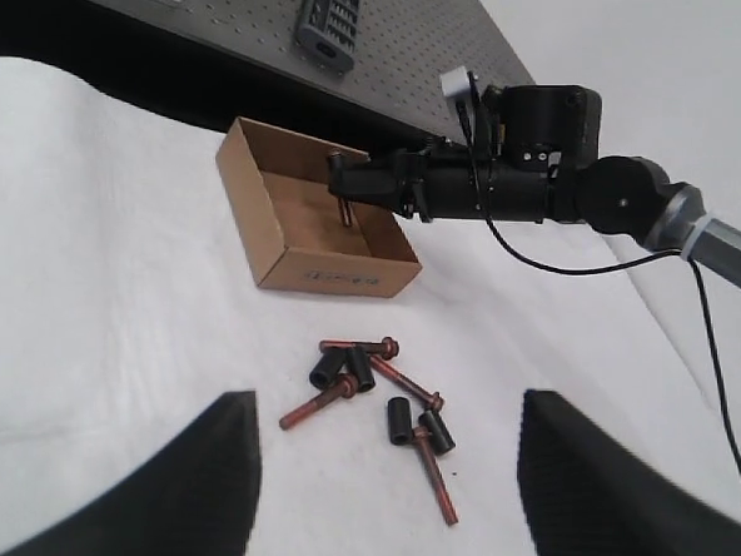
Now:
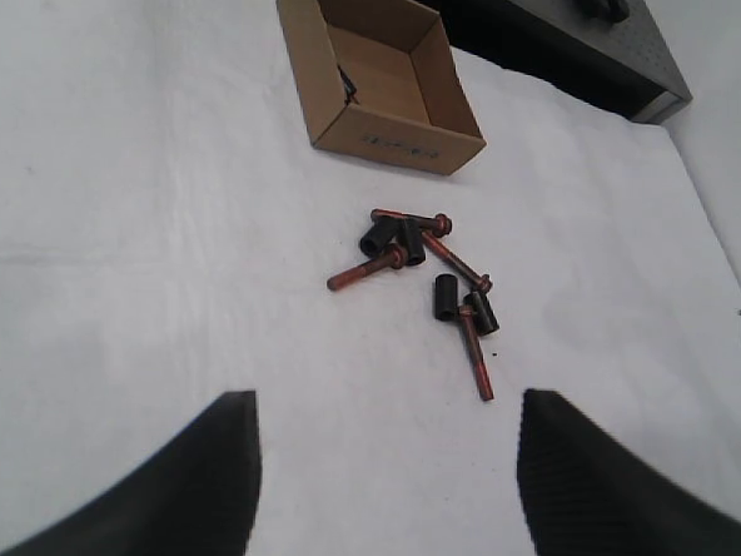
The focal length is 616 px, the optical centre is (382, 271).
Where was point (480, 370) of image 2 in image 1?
[441, 492]
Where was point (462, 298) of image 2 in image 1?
[416, 419]
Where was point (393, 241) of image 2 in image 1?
[342, 370]
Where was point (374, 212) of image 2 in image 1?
[322, 343]
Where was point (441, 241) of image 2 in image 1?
[389, 363]
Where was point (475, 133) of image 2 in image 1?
[411, 258]
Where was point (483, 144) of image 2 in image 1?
[420, 267]
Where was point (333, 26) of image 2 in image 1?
[271, 174]
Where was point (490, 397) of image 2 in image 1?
[454, 521]
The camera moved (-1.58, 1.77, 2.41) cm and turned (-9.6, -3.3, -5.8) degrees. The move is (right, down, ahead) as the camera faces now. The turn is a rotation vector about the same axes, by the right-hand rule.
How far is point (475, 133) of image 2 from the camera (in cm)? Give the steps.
Same point in image 1: (411, 258)
Lens distortion: small
Corrected for the turn = (411, 258) rotated by (9.6, 3.3, 5.8) degrees = (454, 158)
Shift in y = 158 − 133 = 25 px
Pixels from centre = 158 − 271 = -113 px
Depth = (focal length × move down − pixels from centre × move ahead) ÷ shift = (616 × 1.77 − (-113) × 2.41) ÷ 25 = (1090.32 − (-272.33)) ÷ 25 = 1362.65 ÷ 25 = 54.5 cm
